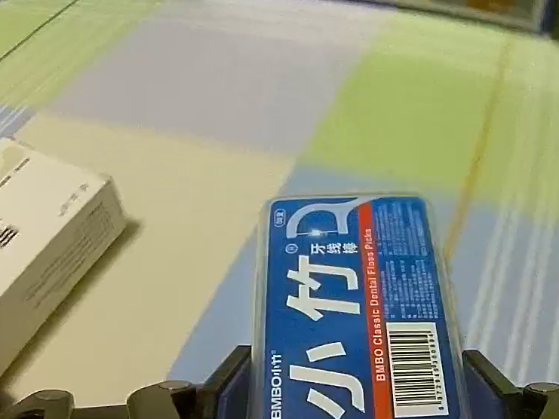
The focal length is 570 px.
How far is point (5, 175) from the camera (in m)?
0.188
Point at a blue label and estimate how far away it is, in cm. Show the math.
Location: (357, 343)
Endpoints: (264, 317), (443, 308)
Size in the image = √((443 − 264)² + (317 − 308)²) = 179 px
Physical size ≈ 4.4 cm
Distance = focal length × physical size ÷ size in the image = 570 × 4.4 ÷ 179 = 14.0 cm
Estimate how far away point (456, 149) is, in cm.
24.0
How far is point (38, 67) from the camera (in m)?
0.282
